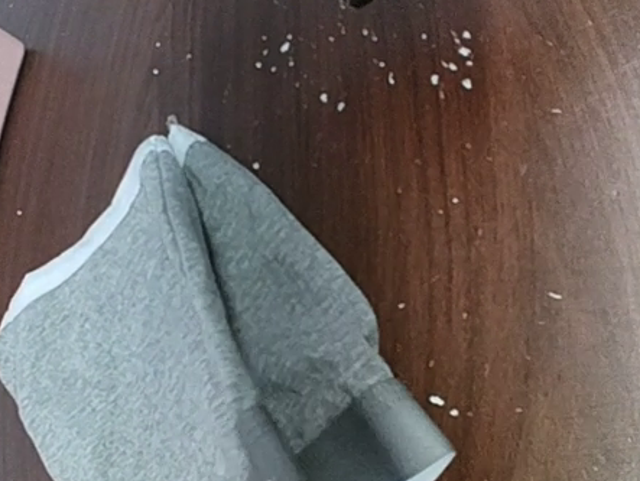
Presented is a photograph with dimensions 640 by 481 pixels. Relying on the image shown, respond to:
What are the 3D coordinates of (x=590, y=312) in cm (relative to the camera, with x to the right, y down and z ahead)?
(8.6, 2.2, 13.7)

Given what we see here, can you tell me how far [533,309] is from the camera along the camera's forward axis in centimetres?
14.5

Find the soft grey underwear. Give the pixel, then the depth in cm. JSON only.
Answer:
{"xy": [168, 377], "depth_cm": 18.9}

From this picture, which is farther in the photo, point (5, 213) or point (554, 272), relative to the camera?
point (5, 213)

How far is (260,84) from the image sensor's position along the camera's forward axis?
221 millimetres

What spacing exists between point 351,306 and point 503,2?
0.449 ft

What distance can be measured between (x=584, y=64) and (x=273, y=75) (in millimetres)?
136

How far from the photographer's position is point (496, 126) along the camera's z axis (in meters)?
0.17

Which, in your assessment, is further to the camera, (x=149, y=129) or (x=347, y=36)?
(x=149, y=129)

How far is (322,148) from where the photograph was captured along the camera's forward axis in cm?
19.7

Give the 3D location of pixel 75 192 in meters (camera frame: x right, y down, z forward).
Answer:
(-0.151, -0.031, 0.274)

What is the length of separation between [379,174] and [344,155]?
0.059 feet

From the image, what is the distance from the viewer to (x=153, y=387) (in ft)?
0.63

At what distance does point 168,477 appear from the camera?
0.584ft

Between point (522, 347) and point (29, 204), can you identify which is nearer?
point (522, 347)

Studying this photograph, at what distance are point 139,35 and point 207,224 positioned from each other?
169 millimetres

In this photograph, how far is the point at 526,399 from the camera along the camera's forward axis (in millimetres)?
139

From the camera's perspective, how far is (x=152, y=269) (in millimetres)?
205
